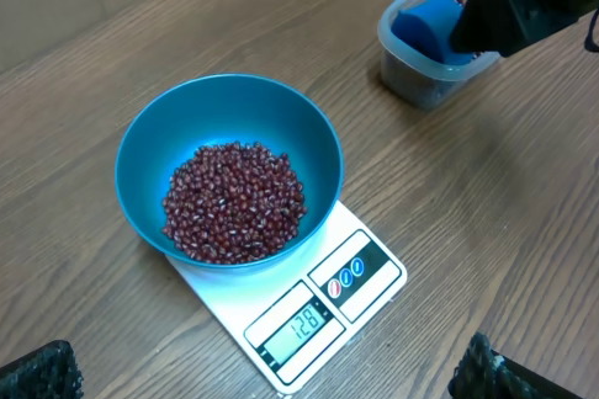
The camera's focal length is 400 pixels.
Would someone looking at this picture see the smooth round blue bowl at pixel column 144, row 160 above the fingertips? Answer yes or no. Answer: Yes.
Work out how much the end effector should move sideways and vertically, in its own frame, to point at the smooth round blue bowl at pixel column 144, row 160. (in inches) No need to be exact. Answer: left: 4, down: 1
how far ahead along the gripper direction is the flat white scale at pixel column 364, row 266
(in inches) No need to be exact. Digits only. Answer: 9
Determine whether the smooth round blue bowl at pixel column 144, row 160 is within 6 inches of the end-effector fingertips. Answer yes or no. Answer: No.
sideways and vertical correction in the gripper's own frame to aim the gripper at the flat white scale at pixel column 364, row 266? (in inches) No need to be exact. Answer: right: 3, down: 5
